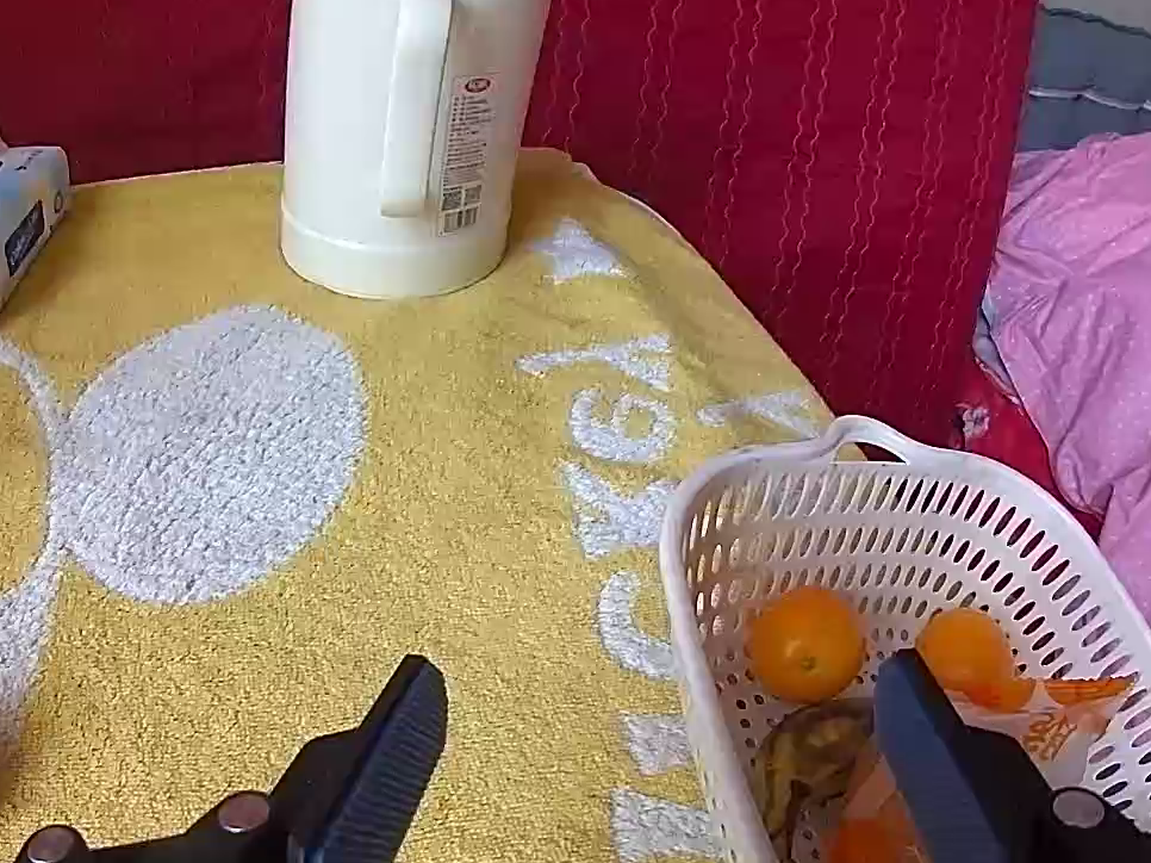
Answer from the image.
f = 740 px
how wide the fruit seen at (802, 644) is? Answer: Around 3.5 centimetres
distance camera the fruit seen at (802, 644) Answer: Around 21.0 centimetres
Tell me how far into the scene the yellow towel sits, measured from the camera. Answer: Around 21.1 centimetres
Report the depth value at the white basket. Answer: Around 25.0 centimetres
